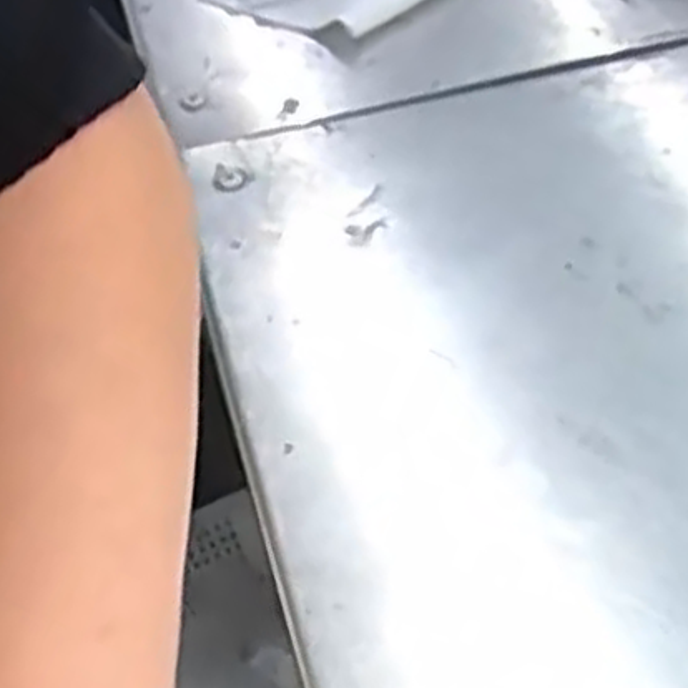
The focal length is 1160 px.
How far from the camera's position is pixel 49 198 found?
25.9 centimetres

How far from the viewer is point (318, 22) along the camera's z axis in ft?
1.57

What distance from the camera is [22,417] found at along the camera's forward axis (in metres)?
0.23

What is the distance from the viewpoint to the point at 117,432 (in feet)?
0.77

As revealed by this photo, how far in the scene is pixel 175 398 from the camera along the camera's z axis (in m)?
0.25

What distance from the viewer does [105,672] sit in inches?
8.12

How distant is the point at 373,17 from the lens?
0.48 metres

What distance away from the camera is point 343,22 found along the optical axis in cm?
47.6

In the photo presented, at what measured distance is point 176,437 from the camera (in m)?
0.24
